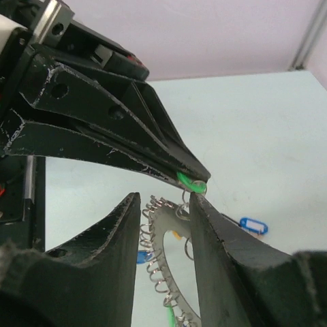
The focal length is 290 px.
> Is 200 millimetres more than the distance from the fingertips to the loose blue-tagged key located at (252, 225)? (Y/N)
N
